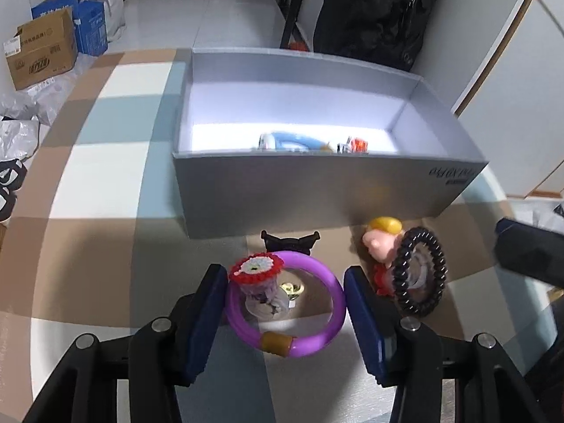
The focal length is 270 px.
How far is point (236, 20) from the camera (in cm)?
139.2
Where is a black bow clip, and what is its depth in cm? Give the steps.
Position in the image: (289, 241)
Endpoints: (264, 242), (314, 243)
Apparent size = sqrt((314 - 264)^2 + (243 - 242)^2) = 50 px
Real size ≈ 2.5 cm
Distance from the camera = focal length * real size / apparent size = 270 * 2.5 / 50 = 13.5 cm
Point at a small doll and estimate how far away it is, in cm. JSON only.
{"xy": [382, 241], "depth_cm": 14.1}
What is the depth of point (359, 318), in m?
0.091
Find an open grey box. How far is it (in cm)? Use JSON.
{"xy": [311, 192], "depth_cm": 12.7}
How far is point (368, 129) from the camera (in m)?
0.229
